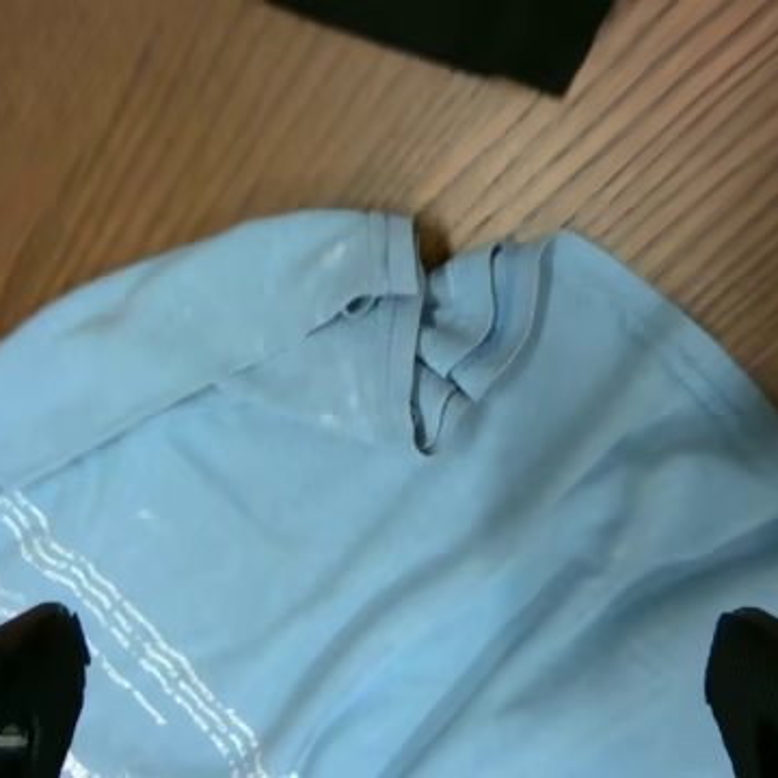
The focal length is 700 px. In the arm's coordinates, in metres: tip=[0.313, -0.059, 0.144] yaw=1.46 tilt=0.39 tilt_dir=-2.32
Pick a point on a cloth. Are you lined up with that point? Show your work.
Cloth: pixel (398, 498)
Going straight down, the gripper lands at: (539, 403)
Error right in the image ≈ -0.051 m
Error up in the image ≈ -0.041 m
Image right, in the arm's axes = (cos(yaw), sin(yaw)) = (cos(1.46), sin(1.46)) = (0.111, 0.994)
Image up, in the arm's axes = (-sin(yaw), cos(yaw)) = (-0.994, 0.111)
Move = error right × image right + error up × image up = -0.051 × (0.111, 0.994) + (-0.041) × (-0.994, 0.111) = (0.035, -0.055) m
Target = tip + move = (0.313, -0.059) + (0.035, -0.055) = (0.348, -0.114) m
Length of the move = √(0.035² + (-0.055)²) = 0.065 m
Lined up (within 0.02 m)? 0.065 ≥ 0.02, so no
